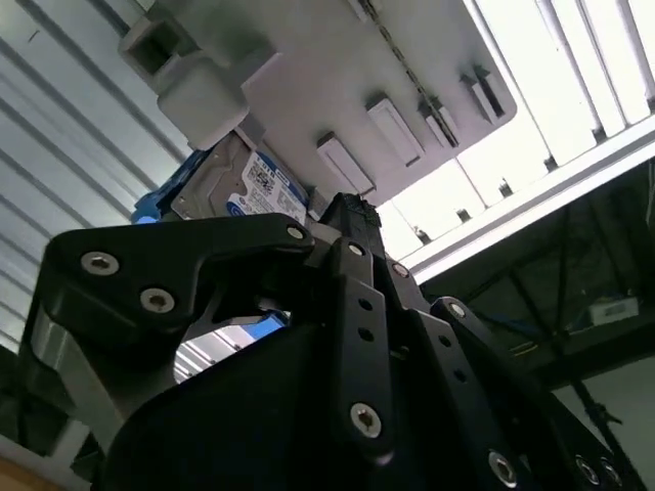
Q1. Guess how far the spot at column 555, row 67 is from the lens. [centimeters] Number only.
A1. 29.0

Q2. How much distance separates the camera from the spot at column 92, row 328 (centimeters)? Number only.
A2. 6.8

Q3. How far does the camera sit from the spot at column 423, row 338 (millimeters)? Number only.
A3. 92

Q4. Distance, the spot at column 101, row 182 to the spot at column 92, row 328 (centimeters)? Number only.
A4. 32.6

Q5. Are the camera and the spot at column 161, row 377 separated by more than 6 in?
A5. No.

